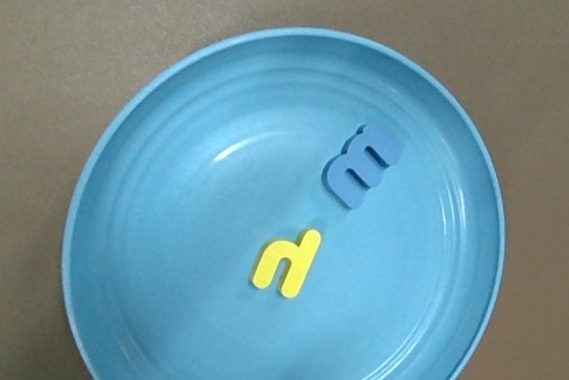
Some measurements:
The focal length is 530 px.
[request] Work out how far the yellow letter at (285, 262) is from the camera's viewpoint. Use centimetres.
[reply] 25 cm
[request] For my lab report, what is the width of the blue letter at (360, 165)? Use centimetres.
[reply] 2 cm
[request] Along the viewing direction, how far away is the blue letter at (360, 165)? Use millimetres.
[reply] 244 mm
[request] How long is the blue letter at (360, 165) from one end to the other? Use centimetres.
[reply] 4 cm
